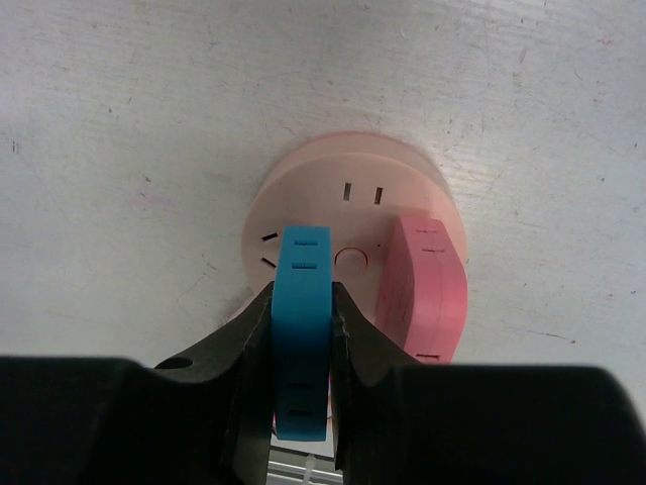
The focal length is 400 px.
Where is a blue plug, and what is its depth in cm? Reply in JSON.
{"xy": [303, 323], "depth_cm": 10.5}
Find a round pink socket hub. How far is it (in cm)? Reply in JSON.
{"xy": [323, 197], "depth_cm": 16.2}
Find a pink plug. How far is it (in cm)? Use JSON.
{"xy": [424, 288], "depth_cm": 11.8}
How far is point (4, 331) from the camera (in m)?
0.26
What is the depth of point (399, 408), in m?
0.03
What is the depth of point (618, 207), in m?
0.18
